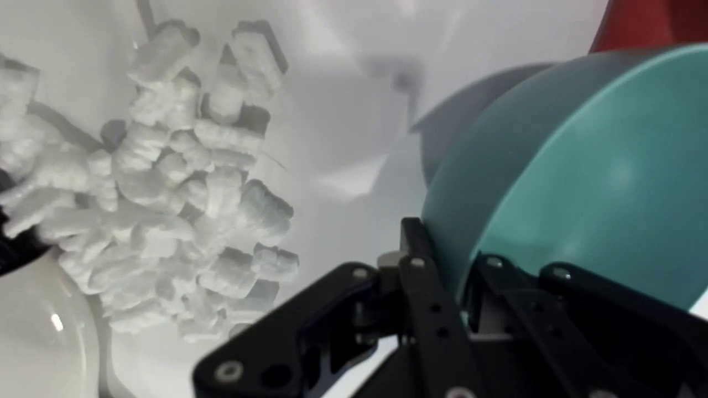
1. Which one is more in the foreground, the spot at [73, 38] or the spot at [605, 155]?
The spot at [73, 38].
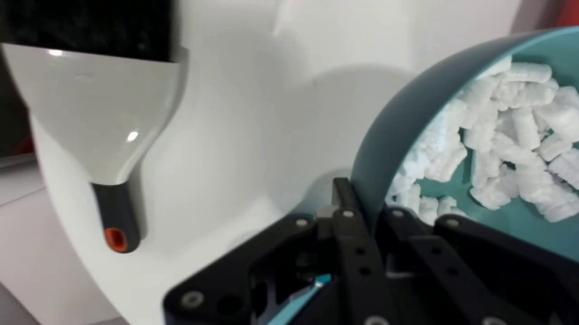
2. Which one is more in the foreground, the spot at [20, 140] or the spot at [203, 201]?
The spot at [203, 201].
